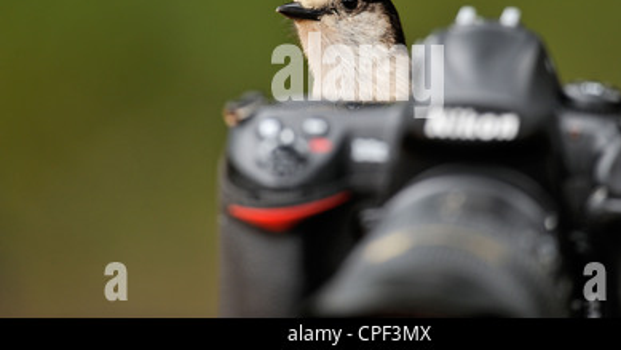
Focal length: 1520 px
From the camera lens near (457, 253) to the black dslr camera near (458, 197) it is 3.4 cm.
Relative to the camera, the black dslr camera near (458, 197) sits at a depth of 44.0 cm.
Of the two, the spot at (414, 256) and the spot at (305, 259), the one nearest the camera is the spot at (414, 256).
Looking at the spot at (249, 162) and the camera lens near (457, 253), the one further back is the spot at (249, 162).
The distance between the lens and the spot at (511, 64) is 45.6 cm.
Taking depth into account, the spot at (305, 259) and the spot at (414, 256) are 7.0 cm apart.
